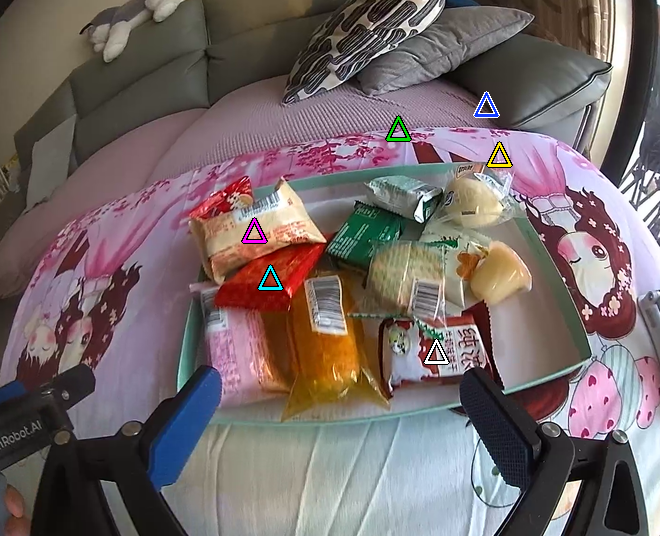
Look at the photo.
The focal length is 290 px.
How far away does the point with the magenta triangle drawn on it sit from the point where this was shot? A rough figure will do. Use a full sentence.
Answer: From the look of it, the point with the magenta triangle drawn on it is 208 mm from the camera.
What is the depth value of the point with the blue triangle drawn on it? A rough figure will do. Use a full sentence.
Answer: The point with the blue triangle drawn on it is at a depth of 433 mm.
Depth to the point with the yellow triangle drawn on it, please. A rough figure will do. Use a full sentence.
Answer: From where the picture was taken, the point with the yellow triangle drawn on it is about 327 mm away.
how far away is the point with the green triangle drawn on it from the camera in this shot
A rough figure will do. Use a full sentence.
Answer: From the look of it, the point with the green triangle drawn on it is 417 mm from the camera.
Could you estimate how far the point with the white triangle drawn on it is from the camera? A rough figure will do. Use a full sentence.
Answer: Along the camera's viewing axis, the point with the white triangle drawn on it is 164 mm out.
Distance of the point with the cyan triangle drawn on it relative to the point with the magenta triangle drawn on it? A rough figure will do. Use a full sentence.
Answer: The distance from the point with the magenta triangle drawn on it to the point with the cyan triangle drawn on it is 44 mm.
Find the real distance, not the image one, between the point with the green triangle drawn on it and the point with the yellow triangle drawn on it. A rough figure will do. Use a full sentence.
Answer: distance from the point with the green triangle drawn on it to the point with the yellow triangle drawn on it is roughly 167 mm
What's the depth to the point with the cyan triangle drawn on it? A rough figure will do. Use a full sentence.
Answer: The z-distance from the camera to the point with the cyan triangle drawn on it is 187 mm.
